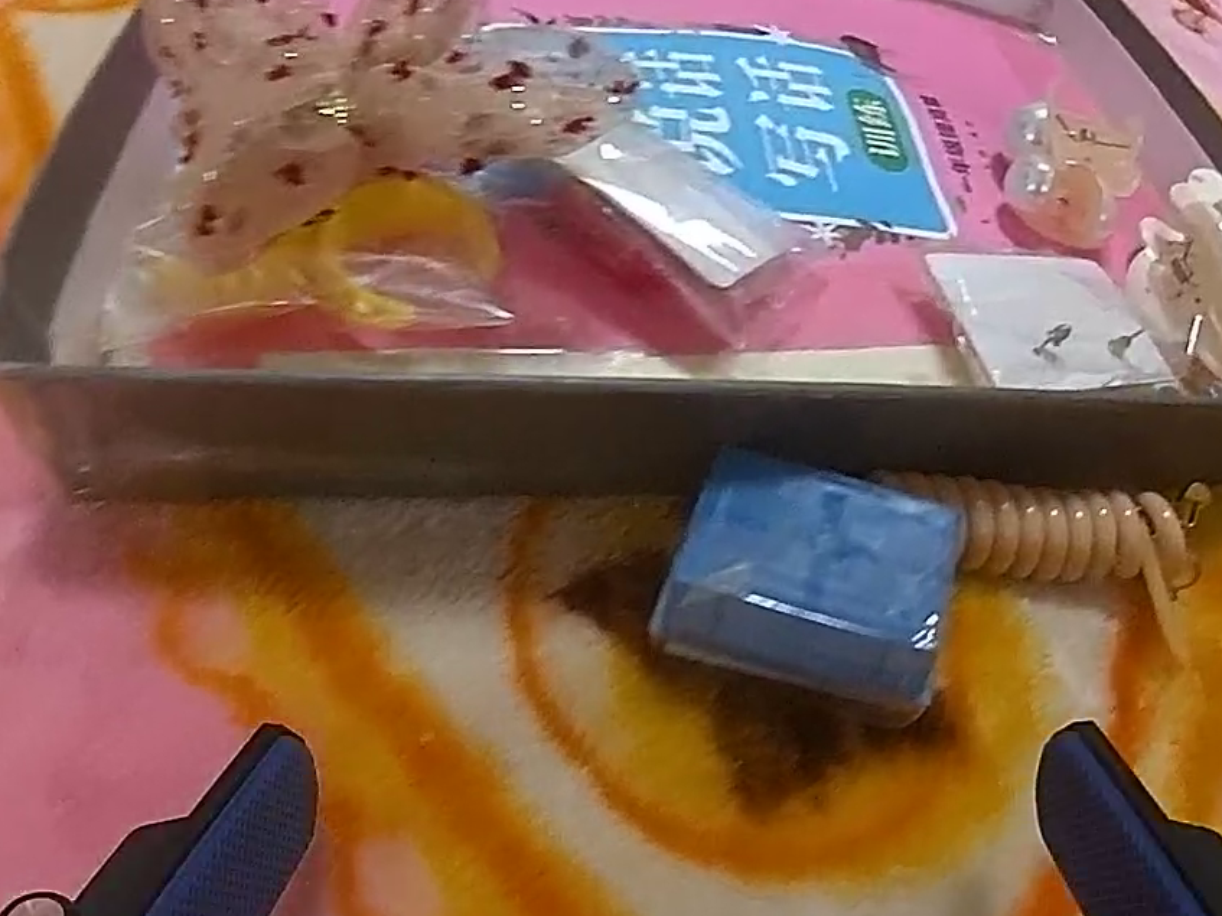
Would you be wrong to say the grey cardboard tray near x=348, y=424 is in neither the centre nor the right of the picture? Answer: no
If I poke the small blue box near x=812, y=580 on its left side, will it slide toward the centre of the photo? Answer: no
